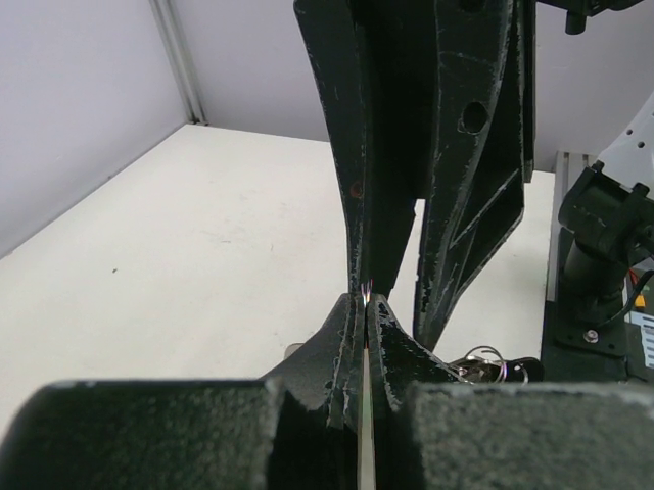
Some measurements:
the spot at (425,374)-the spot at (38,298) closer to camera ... the spot at (425,374)
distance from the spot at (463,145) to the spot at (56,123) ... 29.4 inches
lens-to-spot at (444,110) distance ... 5.3 inches
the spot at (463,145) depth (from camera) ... 5.3 inches
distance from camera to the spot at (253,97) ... 34.9 inches
